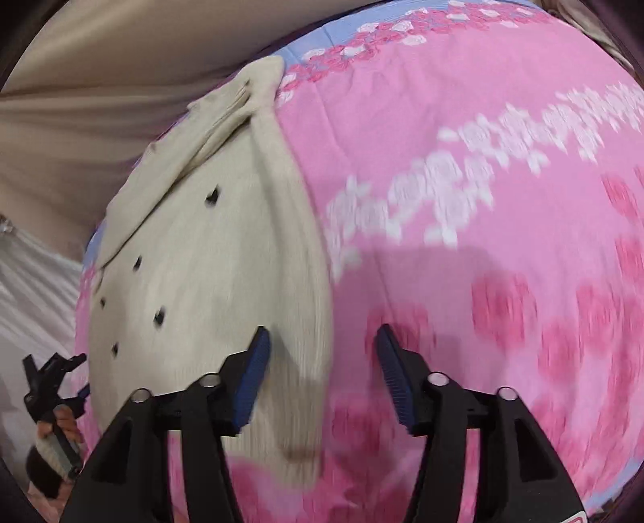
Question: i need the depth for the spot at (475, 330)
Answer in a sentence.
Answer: The spot at (475, 330) has a depth from the camera of 104 mm.

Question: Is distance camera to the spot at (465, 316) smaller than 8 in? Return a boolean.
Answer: True

